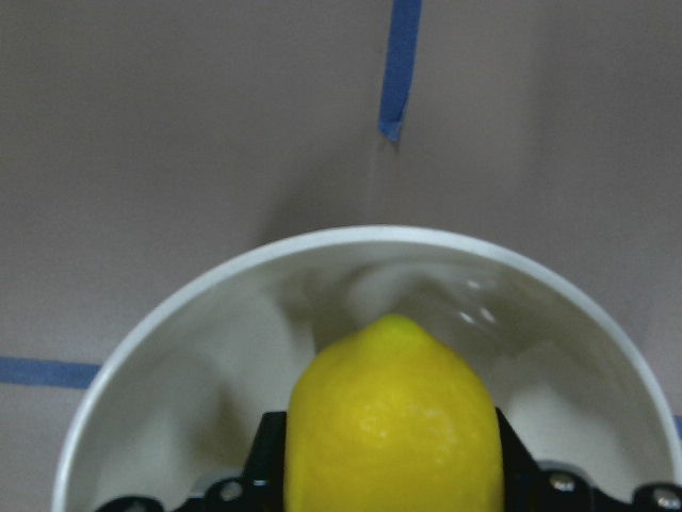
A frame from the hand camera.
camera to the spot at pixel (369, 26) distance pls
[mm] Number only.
167
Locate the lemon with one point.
(392, 427)
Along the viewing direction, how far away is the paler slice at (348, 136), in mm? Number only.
no paler slice in this image
